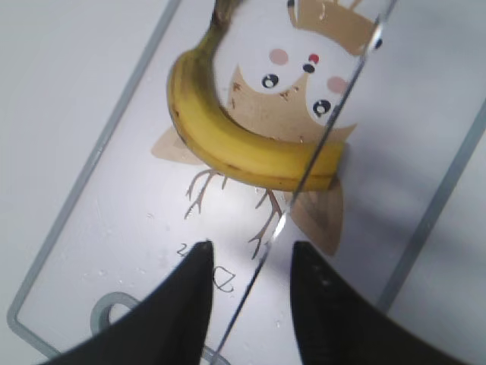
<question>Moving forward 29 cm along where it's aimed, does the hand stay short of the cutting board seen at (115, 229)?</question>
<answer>No.</answer>
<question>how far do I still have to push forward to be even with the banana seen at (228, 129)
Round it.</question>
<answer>Looks like 12 cm.</answer>
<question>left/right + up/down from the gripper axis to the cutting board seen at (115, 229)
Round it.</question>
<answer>Go 9 cm left and 6 cm down.</answer>
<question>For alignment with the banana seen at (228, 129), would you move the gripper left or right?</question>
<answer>Confirmed: left.</answer>
